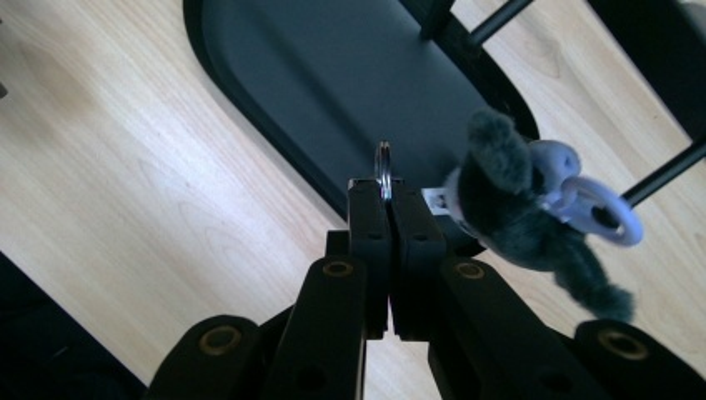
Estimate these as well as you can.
Give me the depth of the point at column 228, row 299. Answer in inches. Return JSON. -> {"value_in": 11.9}
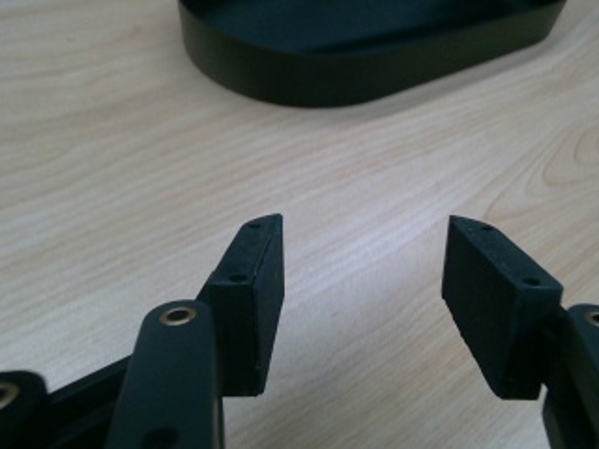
Give me the depth of the point at column 75, row 290. Answer in inches. Return JSON. -> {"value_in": 5.8}
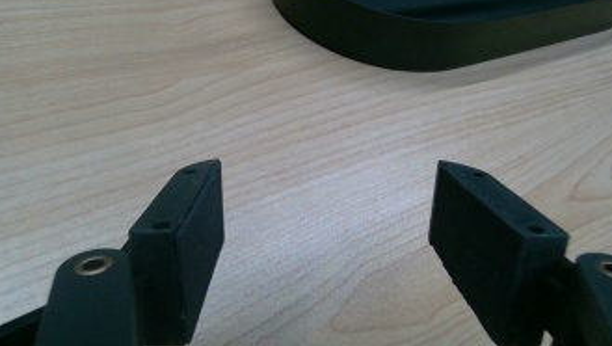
Give me the depth of the point at column 99, row 279. Answer in inches. Return JSON. -> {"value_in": 2.4}
